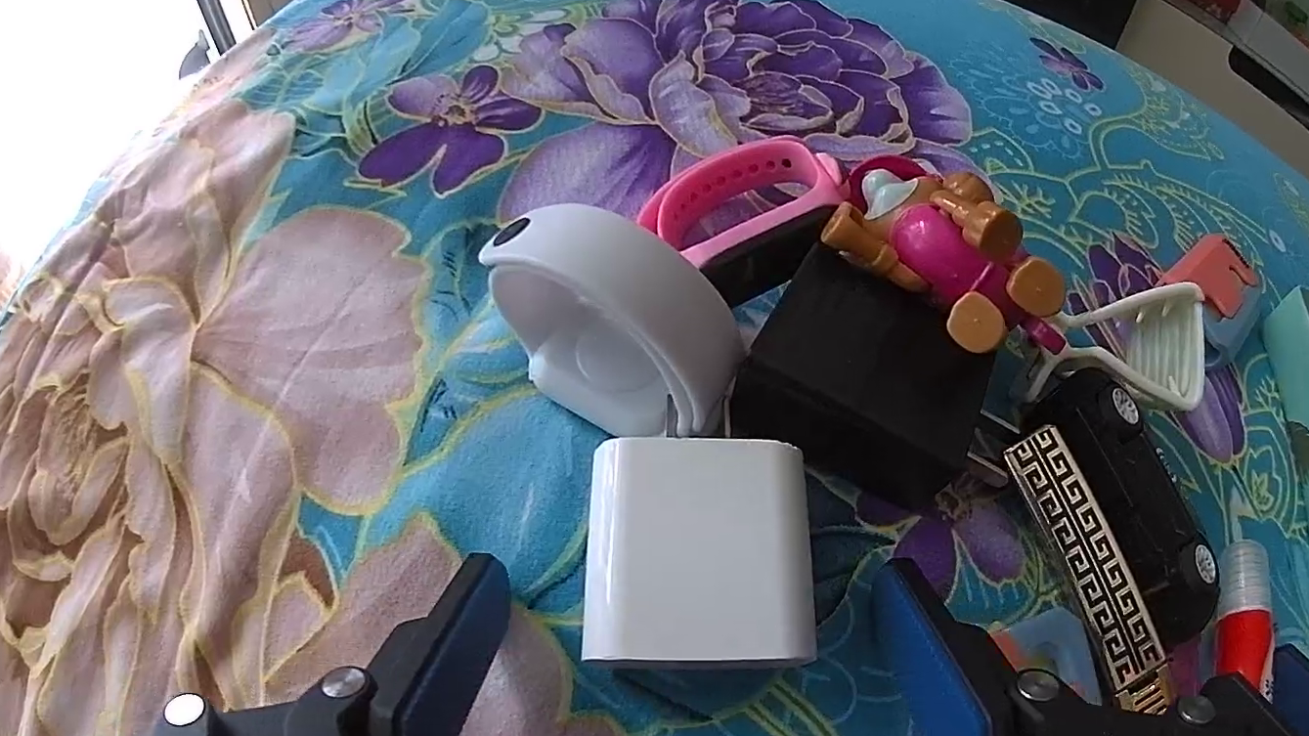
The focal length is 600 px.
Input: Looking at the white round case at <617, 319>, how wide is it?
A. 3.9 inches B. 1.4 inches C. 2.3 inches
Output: C
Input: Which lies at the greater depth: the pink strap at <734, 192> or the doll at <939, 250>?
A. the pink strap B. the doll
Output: A
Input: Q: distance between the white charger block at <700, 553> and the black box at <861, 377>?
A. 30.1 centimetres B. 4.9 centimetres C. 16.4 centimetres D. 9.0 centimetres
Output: B
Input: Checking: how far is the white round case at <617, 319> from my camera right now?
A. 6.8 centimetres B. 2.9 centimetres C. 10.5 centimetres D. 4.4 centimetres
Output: C
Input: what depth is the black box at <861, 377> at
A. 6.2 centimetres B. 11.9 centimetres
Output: B
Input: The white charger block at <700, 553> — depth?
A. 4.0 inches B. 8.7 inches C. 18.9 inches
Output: A
